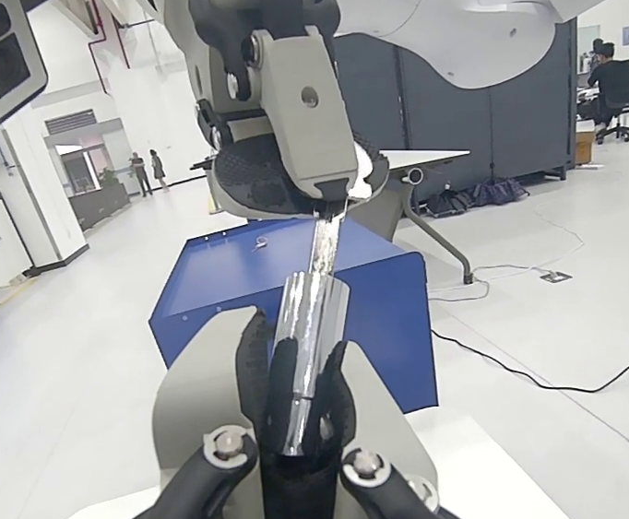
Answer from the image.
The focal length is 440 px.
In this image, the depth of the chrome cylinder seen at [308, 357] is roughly 0.112 m.
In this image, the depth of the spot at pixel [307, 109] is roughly 0.144 m.
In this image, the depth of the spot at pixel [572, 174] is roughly 4.953 m.
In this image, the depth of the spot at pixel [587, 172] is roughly 4.794 m.
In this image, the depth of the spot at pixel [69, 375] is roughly 2.524 m.
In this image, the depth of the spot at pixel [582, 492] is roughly 1.110 m.
